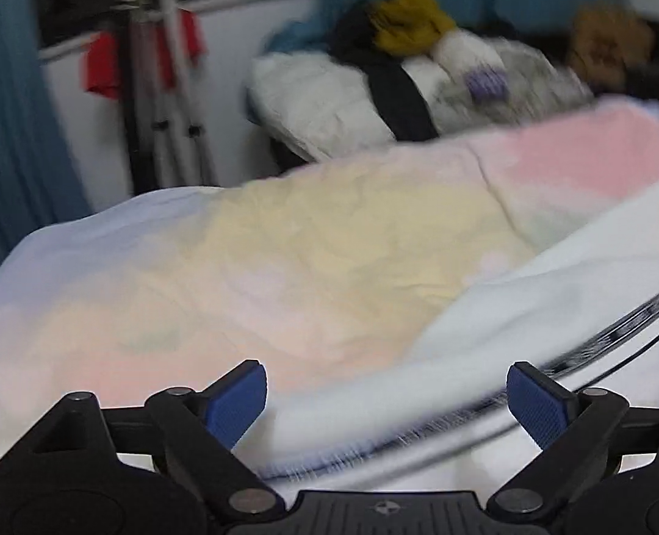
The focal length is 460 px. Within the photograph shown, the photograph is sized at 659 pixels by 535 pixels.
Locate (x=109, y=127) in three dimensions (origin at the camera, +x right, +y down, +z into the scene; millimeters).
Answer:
(-687, -419, 1246)

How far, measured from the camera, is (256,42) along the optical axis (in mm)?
1168

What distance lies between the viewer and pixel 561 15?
1.342 metres

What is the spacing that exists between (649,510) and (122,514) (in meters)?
0.077

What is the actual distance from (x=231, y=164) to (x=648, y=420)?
1.411 m

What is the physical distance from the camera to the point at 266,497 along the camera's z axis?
2.50 inches

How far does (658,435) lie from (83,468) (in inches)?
4.40

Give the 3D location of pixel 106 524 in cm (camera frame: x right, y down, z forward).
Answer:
(-3.4, 3.7, 5.3)

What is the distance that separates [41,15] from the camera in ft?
3.339

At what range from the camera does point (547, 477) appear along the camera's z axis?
0.204ft

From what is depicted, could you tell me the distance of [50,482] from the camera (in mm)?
60

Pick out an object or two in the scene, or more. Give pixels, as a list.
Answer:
- bare bedspread [260,261]
- tripod [157,77]

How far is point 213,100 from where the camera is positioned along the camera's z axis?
125.6cm

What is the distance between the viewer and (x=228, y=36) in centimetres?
114.1
